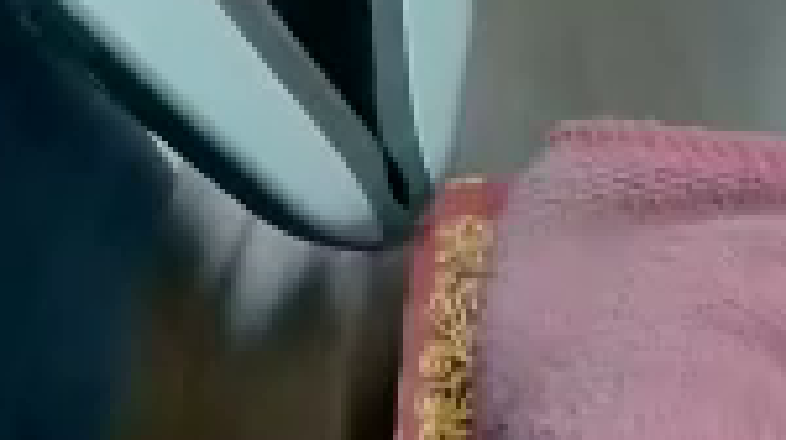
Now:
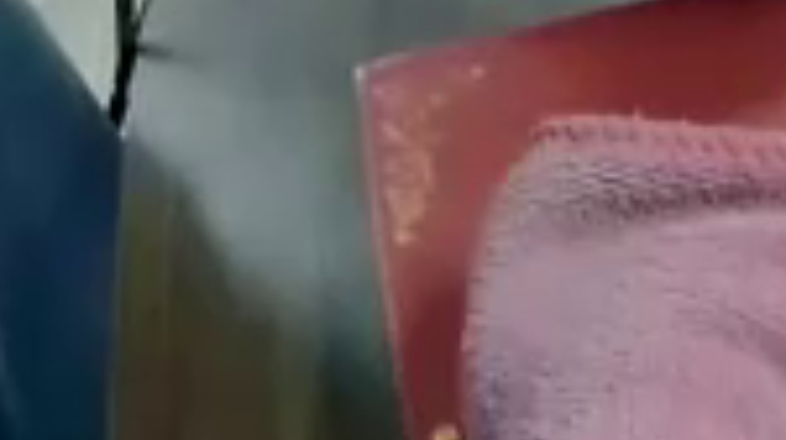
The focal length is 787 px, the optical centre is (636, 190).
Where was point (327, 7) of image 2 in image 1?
hidden
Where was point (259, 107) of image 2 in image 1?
hidden
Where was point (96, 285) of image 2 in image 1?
[101, 357]
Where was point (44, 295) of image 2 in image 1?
[34, 368]
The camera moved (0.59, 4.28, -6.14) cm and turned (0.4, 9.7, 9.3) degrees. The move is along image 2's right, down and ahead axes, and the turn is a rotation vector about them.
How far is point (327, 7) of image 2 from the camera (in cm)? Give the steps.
In image 1: hidden, so can't triangulate
Depth ≈ 29.9 cm
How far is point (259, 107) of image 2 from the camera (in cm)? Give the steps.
In image 1: hidden, so can't triangulate
Depth ≈ 26.8 cm
